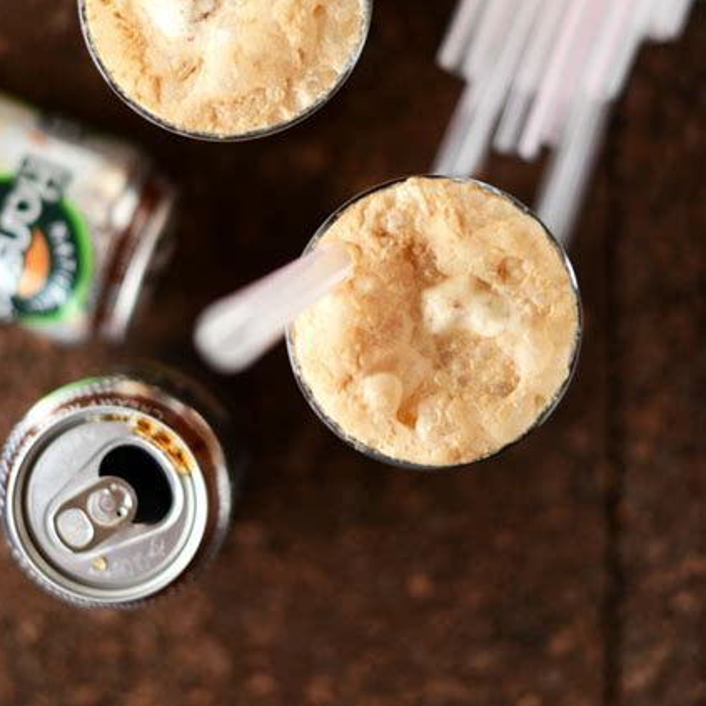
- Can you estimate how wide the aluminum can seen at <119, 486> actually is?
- 65 mm.
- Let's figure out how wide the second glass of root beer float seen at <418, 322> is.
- 78 mm.
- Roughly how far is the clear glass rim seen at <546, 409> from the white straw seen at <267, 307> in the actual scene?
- 94 mm.
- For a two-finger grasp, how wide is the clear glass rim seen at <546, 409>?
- 80 mm.
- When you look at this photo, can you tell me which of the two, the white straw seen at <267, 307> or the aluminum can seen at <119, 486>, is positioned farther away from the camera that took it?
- The aluminum can.
